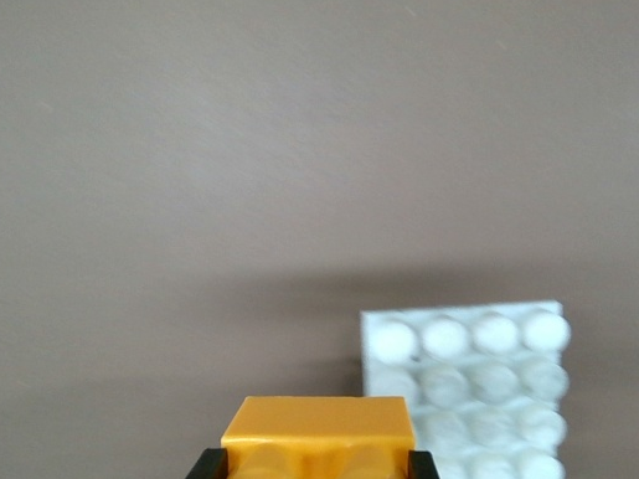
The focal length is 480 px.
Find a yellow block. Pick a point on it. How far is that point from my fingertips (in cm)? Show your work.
Where the fingertips would meet: at (317, 473), depth: about 16.4 cm
Yellow block: at (312, 459), depth: about 15.3 cm
Forward = object depth - fingertip depth = 15.3 - 16.4 = -1.1 cm
Right of the fingertips: about -0.1 cm
Down from the fingertips: about -0.9 cm
Distance = sqrt(forward^2 + right^2 + down^2) = sqrt((-1.1)^2 + (-0.1)^2 + (-0.9)^2) = 1.4 cm
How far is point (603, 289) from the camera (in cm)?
31.4
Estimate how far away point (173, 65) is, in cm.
27.1
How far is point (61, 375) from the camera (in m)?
0.298
